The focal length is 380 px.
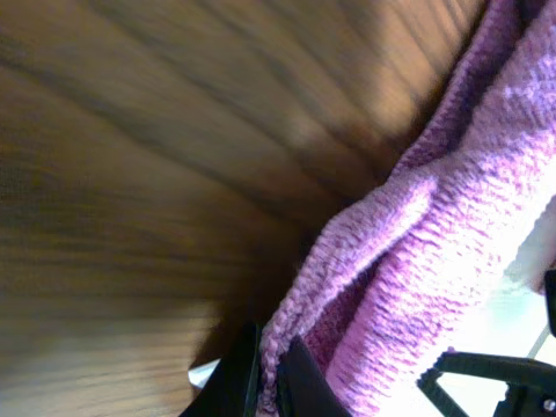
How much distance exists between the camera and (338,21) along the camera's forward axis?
3.42 inches

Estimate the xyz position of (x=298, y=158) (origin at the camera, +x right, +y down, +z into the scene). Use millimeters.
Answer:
(5, -13, 96)

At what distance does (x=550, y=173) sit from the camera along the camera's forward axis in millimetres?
100

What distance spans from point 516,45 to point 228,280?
0.11 metres

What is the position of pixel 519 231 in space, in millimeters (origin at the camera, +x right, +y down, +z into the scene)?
(65, 6, 103)

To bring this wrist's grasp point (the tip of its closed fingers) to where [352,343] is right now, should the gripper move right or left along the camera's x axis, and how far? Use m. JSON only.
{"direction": "right", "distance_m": 0.026}

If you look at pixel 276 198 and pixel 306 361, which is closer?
pixel 306 361

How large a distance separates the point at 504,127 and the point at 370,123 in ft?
0.12

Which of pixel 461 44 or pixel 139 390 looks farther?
pixel 461 44

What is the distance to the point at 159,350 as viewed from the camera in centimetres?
9.4

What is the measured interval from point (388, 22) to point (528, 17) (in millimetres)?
53

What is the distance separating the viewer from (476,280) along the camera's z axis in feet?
0.34

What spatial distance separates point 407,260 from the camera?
10.5cm

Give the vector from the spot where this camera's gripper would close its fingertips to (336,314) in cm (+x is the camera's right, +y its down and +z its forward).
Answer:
(2.2, -0.1, 2.1)

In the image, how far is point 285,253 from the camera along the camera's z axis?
0.354 feet

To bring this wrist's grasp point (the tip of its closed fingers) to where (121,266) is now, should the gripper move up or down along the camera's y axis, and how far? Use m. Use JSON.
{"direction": "up", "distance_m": 0.022}

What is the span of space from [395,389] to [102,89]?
0.10m

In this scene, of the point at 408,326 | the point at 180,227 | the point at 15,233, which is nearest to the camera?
the point at 15,233

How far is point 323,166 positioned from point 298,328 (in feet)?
0.14

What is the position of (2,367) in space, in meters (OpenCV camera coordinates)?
(-0.053, 0.030, 0.069)

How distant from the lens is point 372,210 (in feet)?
0.34

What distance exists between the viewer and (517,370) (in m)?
0.19

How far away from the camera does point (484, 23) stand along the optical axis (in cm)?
11.9

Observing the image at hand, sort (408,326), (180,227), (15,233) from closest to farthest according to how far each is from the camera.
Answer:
(15,233) < (180,227) < (408,326)

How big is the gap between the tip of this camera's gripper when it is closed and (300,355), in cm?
2.3

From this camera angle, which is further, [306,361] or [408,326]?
[408,326]
